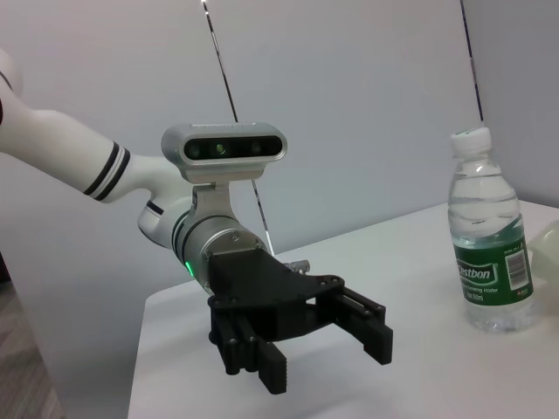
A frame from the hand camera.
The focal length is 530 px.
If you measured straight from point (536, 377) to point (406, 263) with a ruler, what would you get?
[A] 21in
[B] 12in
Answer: B
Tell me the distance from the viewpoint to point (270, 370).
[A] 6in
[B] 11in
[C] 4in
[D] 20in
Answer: B
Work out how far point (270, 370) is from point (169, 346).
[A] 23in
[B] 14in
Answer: B
